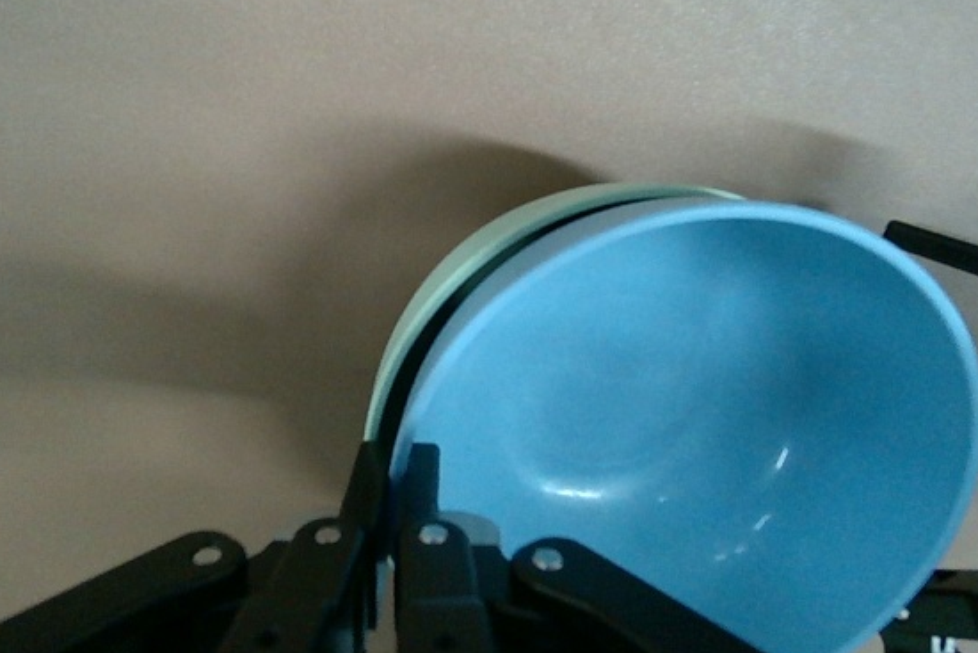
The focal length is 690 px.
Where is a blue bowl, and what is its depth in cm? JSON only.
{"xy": [722, 392], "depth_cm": 18.7}
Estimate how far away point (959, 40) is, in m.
0.208
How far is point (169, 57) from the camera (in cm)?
17.8
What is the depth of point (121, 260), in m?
0.195
